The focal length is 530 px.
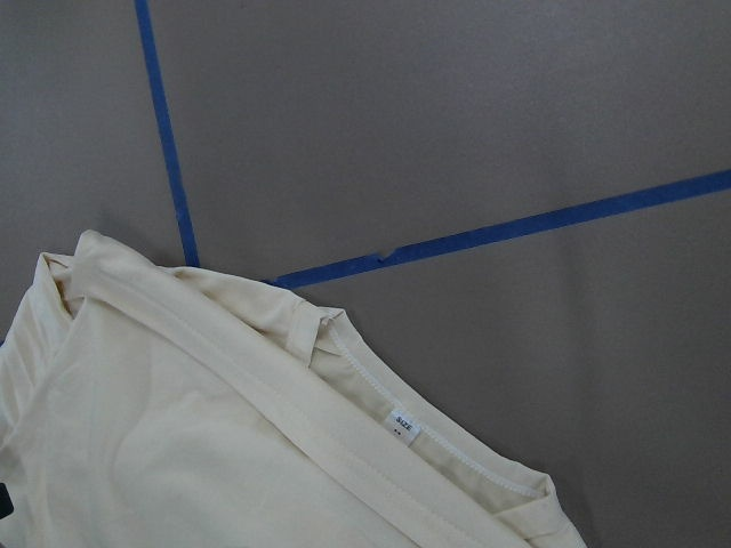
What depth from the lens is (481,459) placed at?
0.997 feet

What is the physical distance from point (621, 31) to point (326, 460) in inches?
11.75

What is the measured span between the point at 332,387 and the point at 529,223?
0.152 m

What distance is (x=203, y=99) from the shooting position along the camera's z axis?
0.355m

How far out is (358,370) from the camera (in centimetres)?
32.0

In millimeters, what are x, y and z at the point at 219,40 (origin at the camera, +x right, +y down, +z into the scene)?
(-99, -156, 355)

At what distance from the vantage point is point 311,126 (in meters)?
0.334

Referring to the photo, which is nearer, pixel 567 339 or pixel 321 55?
pixel 567 339

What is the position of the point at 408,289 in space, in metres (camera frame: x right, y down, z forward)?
(0.025, 0.010, 0.314)

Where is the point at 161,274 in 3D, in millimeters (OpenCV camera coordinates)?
(-136, 1, 350)

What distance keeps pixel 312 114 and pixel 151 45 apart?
0.135 metres

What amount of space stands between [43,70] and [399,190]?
11.37 inches

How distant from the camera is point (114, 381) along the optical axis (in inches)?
14.29

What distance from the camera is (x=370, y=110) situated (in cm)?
32.4

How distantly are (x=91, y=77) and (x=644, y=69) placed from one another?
0.363 meters

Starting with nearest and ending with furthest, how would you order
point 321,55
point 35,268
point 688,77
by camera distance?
point 688,77, point 321,55, point 35,268

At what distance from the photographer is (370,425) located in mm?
319

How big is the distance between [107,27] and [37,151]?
0.343ft

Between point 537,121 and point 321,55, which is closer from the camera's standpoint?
point 537,121

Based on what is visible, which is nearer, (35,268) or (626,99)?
(626,99)

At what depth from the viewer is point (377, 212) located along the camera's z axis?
31.9 cm

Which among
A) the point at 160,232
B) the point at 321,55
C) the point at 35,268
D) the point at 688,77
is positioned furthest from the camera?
the point at 35,268

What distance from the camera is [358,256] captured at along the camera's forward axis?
12.73 inches
